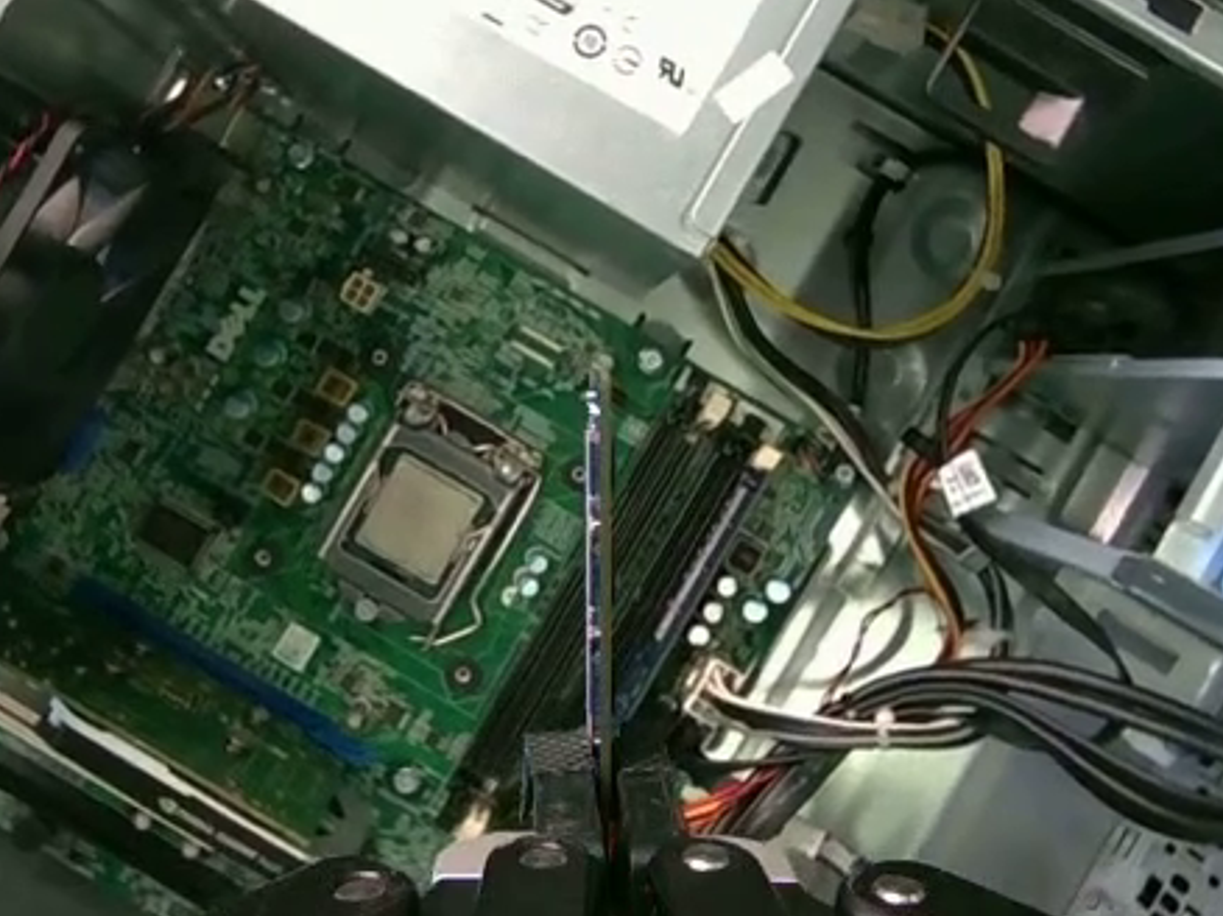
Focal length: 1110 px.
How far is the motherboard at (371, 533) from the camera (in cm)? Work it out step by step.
True size ≈ 24.8 cm
Edges: (54, 853), (595, 309)
Size in the image = √((595 - 54)² + (853 - 309)²) = 767 px
Depth = focal length · true size / size in the image = 1110 · 24.8 / 767 = 35.9 cm
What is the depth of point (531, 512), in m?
0.357
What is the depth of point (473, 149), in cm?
25.2
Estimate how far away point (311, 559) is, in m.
0.357
